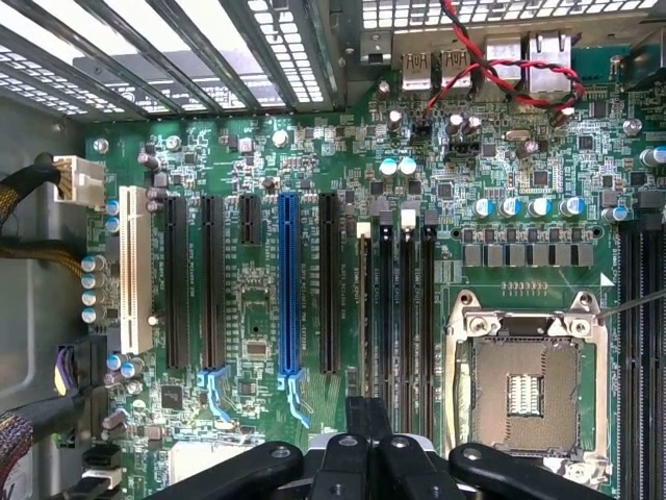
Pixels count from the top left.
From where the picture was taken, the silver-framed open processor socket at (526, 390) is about 20.0 centimeters away.
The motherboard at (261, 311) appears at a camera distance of 21.6 centimeters.
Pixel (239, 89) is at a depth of 18.4 centimeters.
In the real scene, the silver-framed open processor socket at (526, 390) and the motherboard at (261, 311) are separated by 13.8 centimeters, point to point.
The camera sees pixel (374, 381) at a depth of 20.7 centimeters.
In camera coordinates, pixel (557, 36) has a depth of 16.9 centimeters.
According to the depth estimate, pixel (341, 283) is 21.0 centimeters from the camera.
